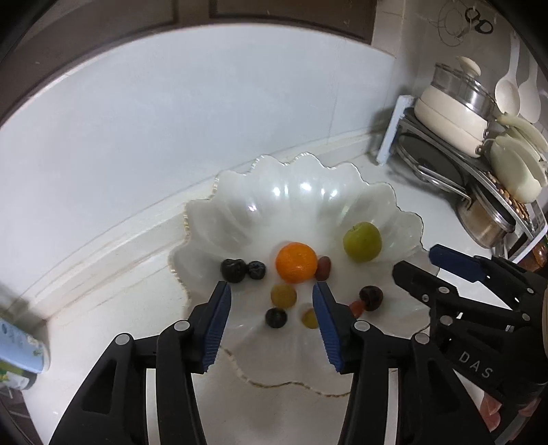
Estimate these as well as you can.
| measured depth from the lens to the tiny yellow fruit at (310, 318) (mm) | 198 |
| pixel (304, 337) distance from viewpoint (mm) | 194 |
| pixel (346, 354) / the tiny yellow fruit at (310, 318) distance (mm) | 138 |
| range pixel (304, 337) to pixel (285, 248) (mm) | 96 |
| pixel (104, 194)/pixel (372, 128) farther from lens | pixel (372, 128) |
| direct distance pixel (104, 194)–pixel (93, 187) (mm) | 17 |
